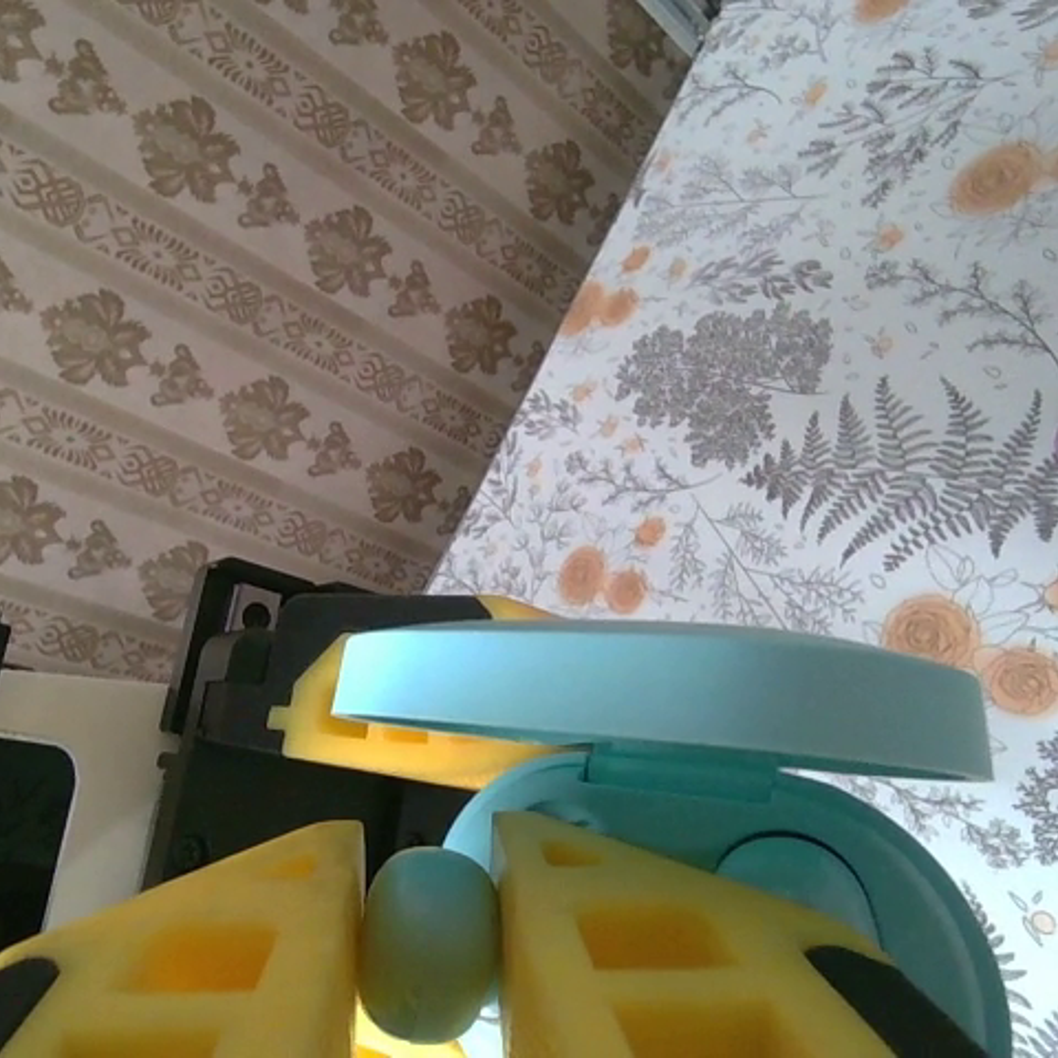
**Question:** Figure out the length of the lid seen at column 653, row 691. In millimetres, please. Leave out the unit.
**Answer:** 54

**Question:** Could you tell me how far apart the lid seen at column 653, row 691 and the teal-green earbud seen at column 430, row 946 really are? In millimetres, please. Leave out the unit.
**Answer:** 36

